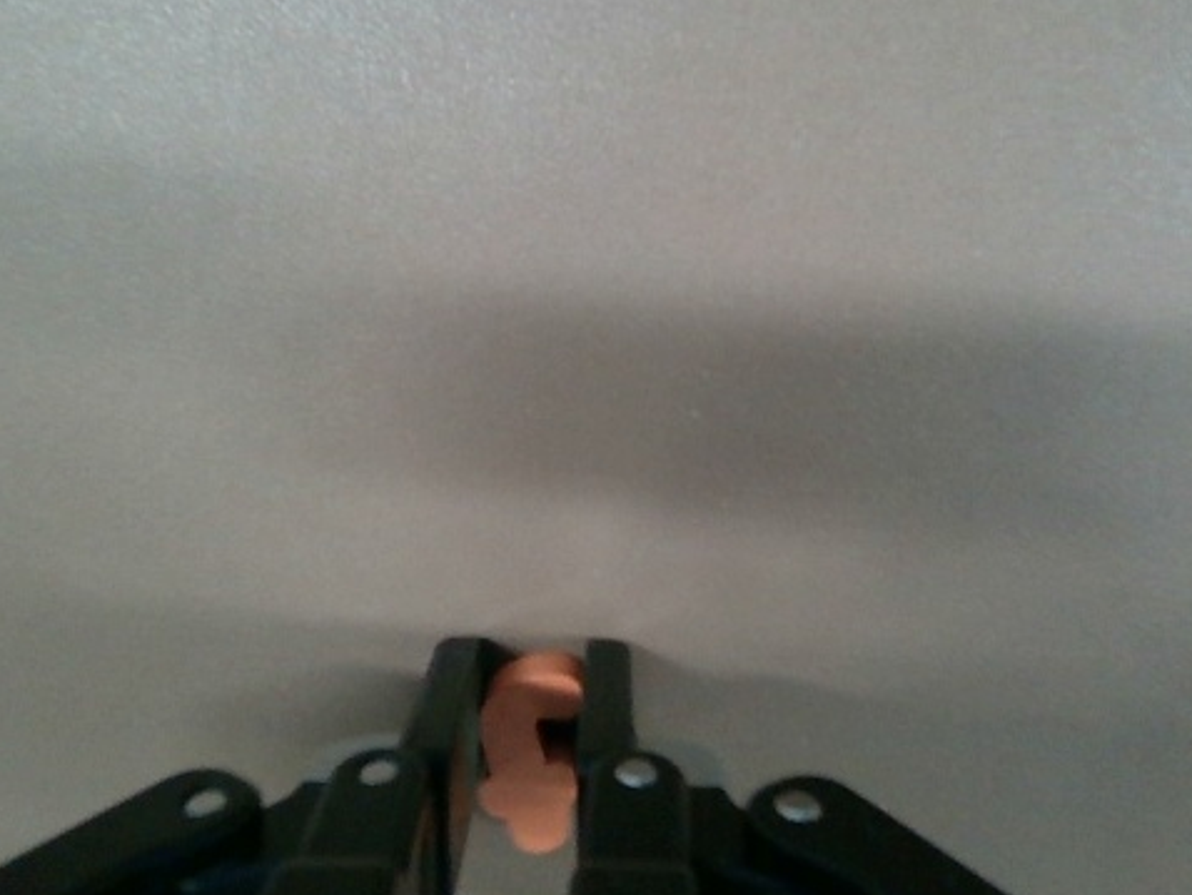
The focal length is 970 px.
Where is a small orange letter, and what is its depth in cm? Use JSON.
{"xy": [527, 744], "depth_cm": 14.7}
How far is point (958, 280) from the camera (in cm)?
14.5
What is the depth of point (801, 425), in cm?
14.9
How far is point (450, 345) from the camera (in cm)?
14.8
